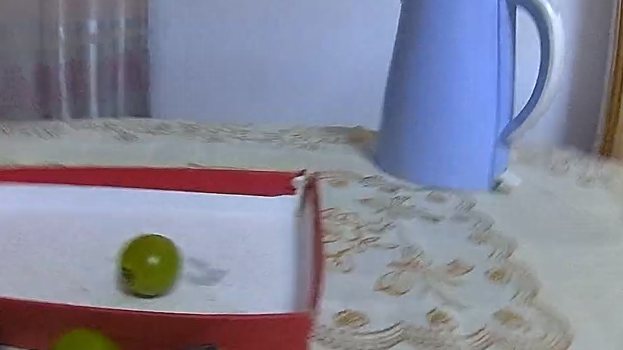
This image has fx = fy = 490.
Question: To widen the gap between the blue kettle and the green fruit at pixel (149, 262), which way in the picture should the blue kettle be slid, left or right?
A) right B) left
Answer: A

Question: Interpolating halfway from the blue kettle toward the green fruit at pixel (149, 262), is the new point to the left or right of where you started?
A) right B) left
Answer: B

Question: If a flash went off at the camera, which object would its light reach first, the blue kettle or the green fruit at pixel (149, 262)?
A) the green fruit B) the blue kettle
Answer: A

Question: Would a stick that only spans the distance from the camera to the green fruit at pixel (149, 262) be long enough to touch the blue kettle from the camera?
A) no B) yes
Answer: A

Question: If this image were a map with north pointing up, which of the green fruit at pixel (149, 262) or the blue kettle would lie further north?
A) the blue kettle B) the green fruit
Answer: A

